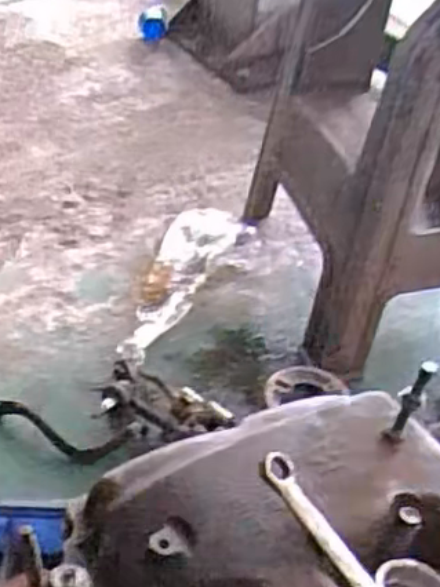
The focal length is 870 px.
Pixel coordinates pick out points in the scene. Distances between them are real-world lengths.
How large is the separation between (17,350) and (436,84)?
29.25 inches

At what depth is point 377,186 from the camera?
4.468 ft

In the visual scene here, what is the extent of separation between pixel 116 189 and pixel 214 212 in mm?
221

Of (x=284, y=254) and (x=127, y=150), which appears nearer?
(x=284, y=254)

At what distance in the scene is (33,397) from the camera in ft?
4.270

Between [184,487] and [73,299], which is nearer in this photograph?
[184,487]

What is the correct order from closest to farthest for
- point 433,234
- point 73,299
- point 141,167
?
point 433,234, point 73,299, point 141,167

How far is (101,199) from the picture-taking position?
1.737m

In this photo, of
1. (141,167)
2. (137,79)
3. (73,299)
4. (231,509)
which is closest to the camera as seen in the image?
(231,509)

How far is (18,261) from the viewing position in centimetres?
155.8

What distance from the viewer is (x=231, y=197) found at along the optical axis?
177.1 centimetres

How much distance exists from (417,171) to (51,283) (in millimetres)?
641

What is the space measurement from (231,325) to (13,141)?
2.369 feet

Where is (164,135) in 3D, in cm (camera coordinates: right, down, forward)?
(-12.6, -34.8, 196.6)

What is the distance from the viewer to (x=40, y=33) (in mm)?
2348

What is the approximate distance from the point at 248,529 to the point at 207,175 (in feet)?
4.772

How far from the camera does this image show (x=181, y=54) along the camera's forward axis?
7.483 ft

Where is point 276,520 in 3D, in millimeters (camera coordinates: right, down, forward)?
(26, 107, 403)

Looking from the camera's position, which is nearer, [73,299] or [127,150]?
[73,299]

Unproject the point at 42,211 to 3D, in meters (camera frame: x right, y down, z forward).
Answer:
(-0.346, -0.158, 1.678)

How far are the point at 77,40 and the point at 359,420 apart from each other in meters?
2.086

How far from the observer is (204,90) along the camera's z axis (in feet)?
6.884

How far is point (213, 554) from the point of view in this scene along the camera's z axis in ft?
1.300
